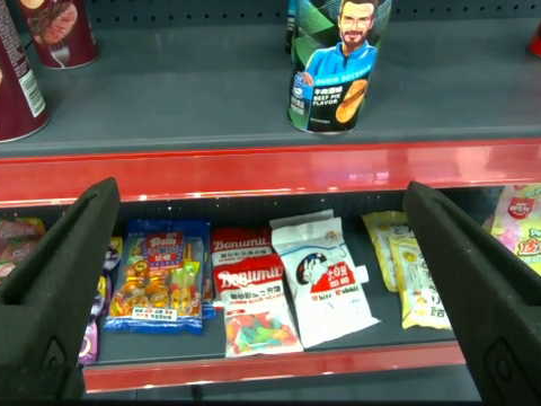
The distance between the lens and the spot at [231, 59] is 432 mm.
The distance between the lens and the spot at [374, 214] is 805 mm.
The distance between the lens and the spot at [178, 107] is 341 mm.
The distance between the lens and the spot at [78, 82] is 374 mm.
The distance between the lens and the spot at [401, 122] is 339 mm.
